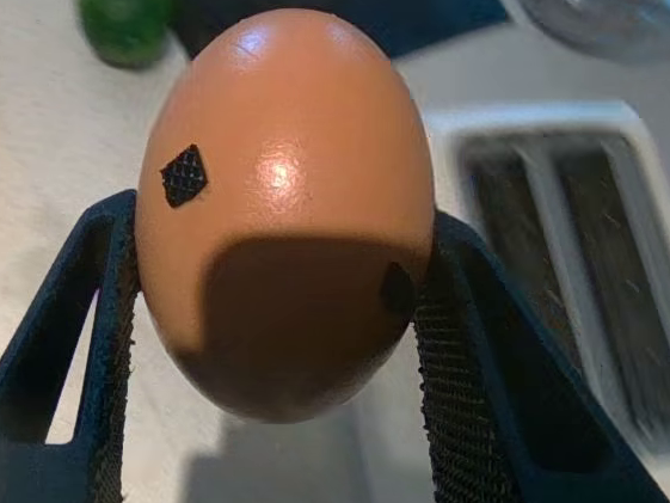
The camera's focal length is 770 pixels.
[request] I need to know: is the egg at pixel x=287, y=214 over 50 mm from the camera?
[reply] Yes
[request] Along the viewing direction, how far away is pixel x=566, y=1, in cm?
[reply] 57.2 cm
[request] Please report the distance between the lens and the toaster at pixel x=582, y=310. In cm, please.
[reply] 33.4 cm
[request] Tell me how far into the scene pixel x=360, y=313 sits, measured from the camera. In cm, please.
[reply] 10.1 cm
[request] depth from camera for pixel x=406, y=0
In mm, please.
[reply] 581 mm
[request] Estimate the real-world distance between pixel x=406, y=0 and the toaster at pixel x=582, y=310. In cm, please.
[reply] 32.7 cm
